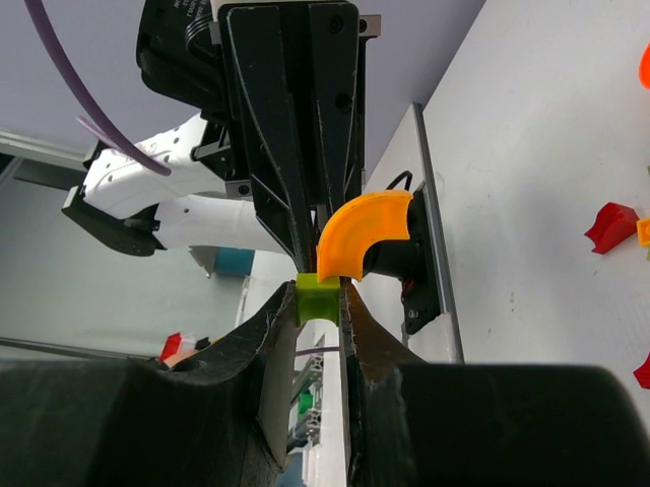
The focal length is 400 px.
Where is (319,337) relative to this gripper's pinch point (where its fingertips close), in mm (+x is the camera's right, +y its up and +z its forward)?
(-28, -221, 848)

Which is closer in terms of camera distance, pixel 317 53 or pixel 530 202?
pixel 317 53

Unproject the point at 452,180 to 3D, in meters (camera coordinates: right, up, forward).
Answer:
(0.150, 0.077, 0.501)

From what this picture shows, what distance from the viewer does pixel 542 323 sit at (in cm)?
30.4

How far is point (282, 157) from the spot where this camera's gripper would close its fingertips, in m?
0.06

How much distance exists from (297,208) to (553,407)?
0.14 meters

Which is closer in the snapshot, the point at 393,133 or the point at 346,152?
the point at 346,152

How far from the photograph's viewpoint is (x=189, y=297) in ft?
9.20

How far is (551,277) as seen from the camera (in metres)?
0.31

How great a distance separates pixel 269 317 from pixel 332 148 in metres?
0.09

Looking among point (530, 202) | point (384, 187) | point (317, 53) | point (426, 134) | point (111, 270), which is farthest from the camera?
point (111, 270)

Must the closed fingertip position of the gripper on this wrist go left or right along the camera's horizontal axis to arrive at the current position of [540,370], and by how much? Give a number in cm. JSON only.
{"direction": "right", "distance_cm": 2.3}

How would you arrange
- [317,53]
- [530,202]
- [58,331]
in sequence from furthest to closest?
1. [58,331]
2. [530,202]
3. [317,53]

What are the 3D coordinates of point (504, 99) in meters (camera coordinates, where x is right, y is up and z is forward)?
(0.184, 0.152, 0.425)

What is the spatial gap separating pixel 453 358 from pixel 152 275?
2.79 metres

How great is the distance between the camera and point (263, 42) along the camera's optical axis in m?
0.17

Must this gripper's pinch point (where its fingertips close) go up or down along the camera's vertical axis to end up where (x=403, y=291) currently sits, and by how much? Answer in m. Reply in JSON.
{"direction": "down", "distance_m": 0.050}

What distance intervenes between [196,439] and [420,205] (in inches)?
20.58

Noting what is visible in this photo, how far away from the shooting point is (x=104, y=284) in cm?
272.3

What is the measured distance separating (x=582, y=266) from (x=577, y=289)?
0.02 meters

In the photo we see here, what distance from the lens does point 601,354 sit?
9.89 inches

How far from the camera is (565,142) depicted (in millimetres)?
323

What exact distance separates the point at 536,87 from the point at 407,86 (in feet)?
1.05

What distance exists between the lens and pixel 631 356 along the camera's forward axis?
0.23 meters

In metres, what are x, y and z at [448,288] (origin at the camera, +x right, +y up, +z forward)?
(0.131, -0.054, 0.454)

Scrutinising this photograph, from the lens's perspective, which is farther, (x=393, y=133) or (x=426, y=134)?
(x=393, y=133)

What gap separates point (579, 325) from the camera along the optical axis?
272 millimetres
